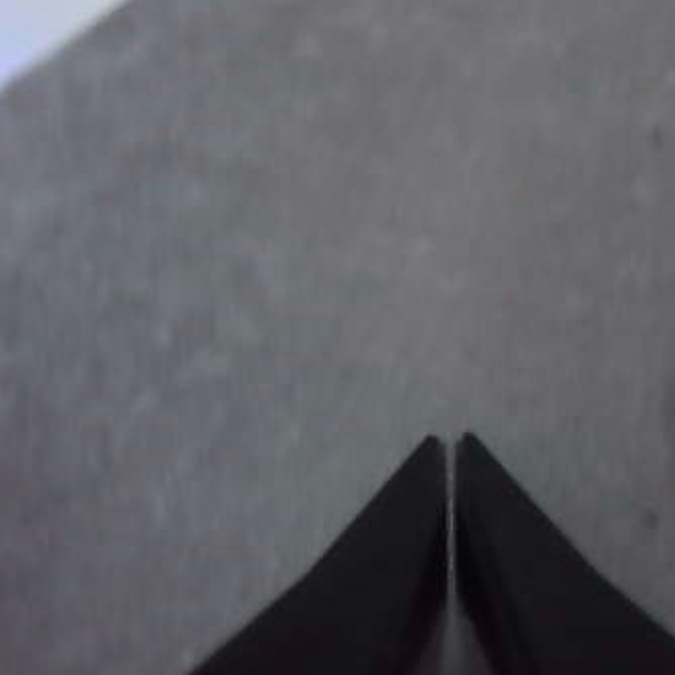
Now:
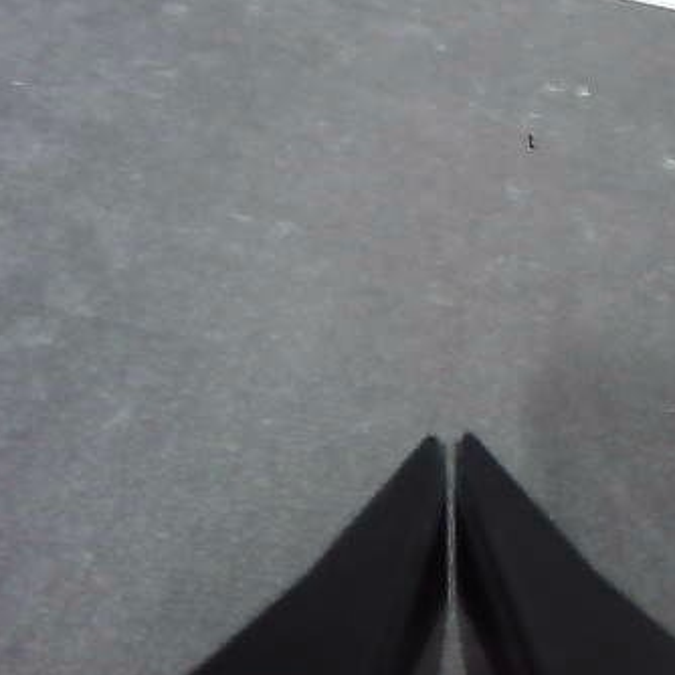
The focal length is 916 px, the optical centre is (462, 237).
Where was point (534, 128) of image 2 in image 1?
[659, 123]
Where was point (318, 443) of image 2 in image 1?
hidden
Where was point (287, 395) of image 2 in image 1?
[439, 407]
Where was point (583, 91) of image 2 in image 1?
out of view
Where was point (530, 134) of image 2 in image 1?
[656, 130]
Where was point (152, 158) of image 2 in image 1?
[298, 190]
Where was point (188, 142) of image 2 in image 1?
[329, 171]
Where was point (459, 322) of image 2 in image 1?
[597, 326]
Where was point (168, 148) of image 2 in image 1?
[311, 179]
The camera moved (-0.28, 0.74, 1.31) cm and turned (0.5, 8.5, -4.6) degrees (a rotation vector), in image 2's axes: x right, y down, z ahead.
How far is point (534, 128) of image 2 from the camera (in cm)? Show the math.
Same point in image 1: (659, 123)
Lens distortion: small
Corrected for the turn = (659, 123) rotated by (-0.5, -8.5, 4.6) degrees = (528, 144)
Shift in y = 144 − 128 = 16 px
Pixels from centre = 144 − 237 = -93 px
Depth = (focal length × move down − pixels from centre × move ahead) / shift = (916 × 0.74 − (-93) × 1.31) / 16 = (677.84 − (-121.83)) / 16 = 799.67 / 16 = 50.0 cm
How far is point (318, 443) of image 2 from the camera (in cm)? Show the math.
Same point in image 1: hidden, so can't triangulate
Estimated depth ≈ 28.4 cm
